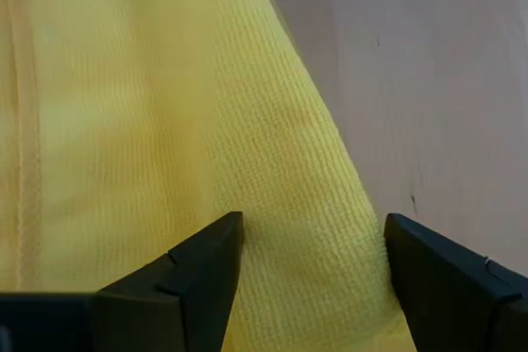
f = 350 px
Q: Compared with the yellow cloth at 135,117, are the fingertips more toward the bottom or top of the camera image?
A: Bottom.
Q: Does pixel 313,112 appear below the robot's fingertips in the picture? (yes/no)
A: No.
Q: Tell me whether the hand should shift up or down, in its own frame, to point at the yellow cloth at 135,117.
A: up
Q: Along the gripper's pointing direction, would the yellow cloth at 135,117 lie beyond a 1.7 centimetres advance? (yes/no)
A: Yes.
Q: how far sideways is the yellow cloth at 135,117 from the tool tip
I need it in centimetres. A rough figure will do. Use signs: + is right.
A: -7
